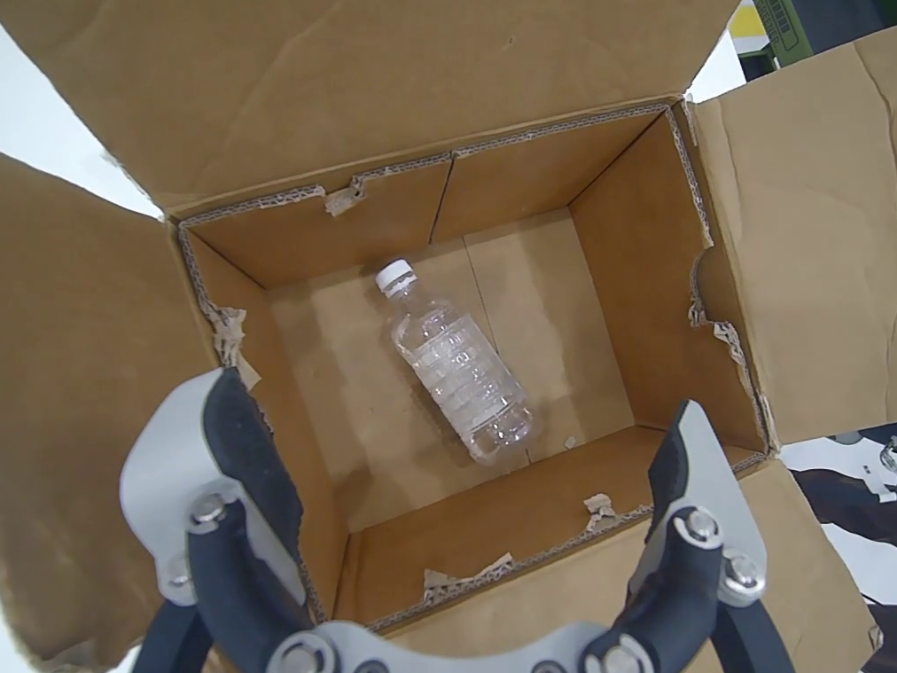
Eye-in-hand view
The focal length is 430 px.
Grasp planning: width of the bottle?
About 6.4 cm.
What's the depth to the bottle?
About 33.7 cm.
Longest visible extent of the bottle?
About 17.8 cm.
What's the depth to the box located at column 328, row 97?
About 17.6 cm.
